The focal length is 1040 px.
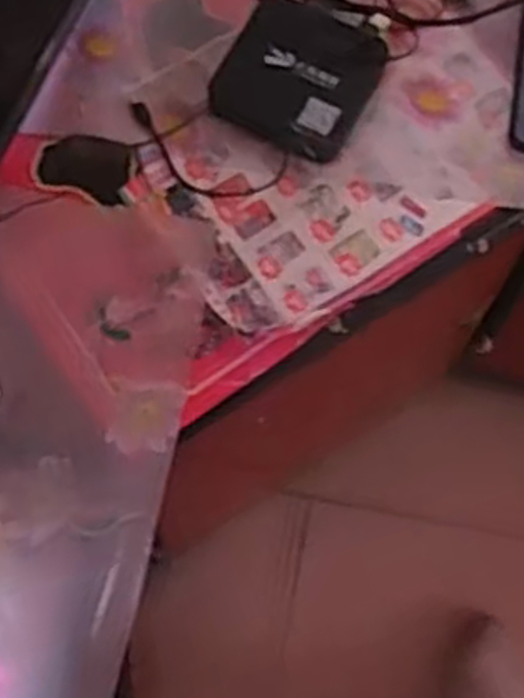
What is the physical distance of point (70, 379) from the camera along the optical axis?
66.3 centimetres

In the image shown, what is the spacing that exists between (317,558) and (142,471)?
0.726 meters

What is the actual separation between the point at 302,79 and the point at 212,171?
87 mm

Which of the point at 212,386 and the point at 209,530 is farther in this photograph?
the point at 209,530

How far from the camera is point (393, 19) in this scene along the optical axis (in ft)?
2.361

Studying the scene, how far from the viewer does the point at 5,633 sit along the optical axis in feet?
1.995

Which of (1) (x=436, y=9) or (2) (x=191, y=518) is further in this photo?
(2) (x=191, y=518)

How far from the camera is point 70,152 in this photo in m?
0.707

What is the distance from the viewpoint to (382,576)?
1.338m

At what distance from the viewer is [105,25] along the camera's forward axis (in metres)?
0.740

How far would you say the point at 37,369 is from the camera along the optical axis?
2.178ft

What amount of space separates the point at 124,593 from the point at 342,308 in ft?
0.736

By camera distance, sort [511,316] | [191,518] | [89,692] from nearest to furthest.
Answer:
[89,692] → [511,316] → [191,518]

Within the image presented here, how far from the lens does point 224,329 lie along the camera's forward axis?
66.8 centimetres

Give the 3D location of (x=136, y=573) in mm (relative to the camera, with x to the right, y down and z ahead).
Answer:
(-77, 136, 643)

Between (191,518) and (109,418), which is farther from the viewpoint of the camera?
(191,518)

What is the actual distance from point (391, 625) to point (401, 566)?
73 millimetres

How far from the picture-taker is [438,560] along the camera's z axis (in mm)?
1333

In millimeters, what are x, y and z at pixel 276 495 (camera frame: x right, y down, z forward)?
(18, 183, 1318)

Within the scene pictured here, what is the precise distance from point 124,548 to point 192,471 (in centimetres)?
62.3

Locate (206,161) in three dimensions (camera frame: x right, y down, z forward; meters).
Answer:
(-0.038, -0.129, 0.711)

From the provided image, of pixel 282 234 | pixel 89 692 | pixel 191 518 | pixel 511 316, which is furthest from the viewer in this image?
pixel 191 518

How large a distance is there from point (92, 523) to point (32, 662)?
84 millimetres
